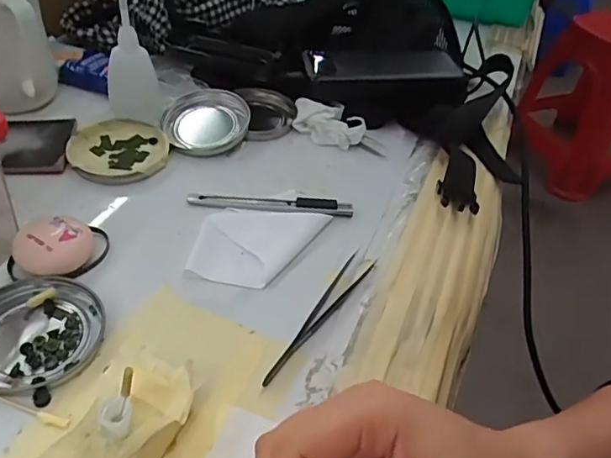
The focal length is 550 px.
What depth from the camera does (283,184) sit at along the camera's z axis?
44.2cm

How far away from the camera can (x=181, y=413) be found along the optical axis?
256mm

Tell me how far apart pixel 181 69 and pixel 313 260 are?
28.4cm

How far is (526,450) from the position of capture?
243 mm

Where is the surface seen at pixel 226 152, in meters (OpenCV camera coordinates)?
(-0.069, -0.066, 0.470)

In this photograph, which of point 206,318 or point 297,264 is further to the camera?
point 297,264

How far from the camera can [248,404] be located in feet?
0.984

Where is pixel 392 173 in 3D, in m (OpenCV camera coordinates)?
(0.075, -0.048, 0.475)

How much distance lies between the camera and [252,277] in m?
0.368

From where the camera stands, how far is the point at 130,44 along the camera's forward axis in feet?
1.468

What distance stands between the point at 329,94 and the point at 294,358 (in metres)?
0.278

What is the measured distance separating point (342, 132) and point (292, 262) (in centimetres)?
15.9

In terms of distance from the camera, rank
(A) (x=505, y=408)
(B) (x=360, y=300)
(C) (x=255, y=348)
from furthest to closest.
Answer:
1. (A) (x=505, y=408)
2. (B) (x=360, y=300)
3. (C) (x=255, y=348)

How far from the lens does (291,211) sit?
41.6 centimetres

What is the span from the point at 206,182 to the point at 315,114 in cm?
13.0

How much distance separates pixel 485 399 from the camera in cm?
134.5

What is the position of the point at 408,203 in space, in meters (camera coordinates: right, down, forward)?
(0.083, -0.020, 0.444)

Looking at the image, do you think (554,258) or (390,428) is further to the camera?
(554,258)

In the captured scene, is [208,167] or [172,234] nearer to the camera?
[172,234]

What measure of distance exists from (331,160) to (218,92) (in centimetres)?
12.2

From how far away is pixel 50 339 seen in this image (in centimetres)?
31.3

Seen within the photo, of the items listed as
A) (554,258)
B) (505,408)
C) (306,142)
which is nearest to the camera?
(306,142)

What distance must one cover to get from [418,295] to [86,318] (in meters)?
0.213
